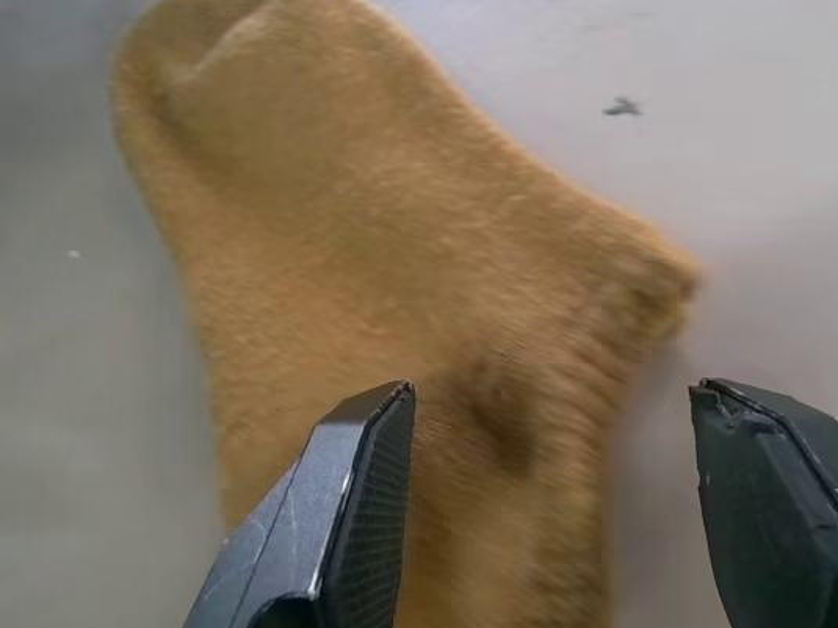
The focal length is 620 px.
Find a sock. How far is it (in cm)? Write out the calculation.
Pixel: (364, 237)
Edge pixels: (211, 388), (683, 255)
Apparent size = √((683 - 211)² + (388 - 255)²) = 490 px
Actual size ≈ 9.2 cm
Distance = focal length · actual size / apparent size = 620 · 9.2 / 490 = 11.6 cm
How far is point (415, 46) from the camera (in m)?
0.14
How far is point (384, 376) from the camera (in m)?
0.12
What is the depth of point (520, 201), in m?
0.12
